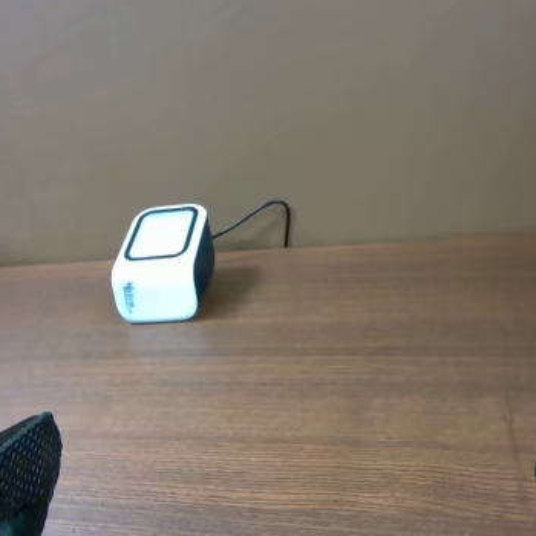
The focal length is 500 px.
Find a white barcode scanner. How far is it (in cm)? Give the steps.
Position in the image: (166, 261)
Opposite edges: (114, 263), (213, 263)
Size in the image = 213 - 114 = 99 px
Actual size ≈ 10.3 cm
Depth = focal length · actual size / size in the image = 500 · 10.3 / 99 = 52.0 cm
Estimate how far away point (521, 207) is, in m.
0.589
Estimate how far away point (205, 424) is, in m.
0.371
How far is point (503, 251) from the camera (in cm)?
55.4
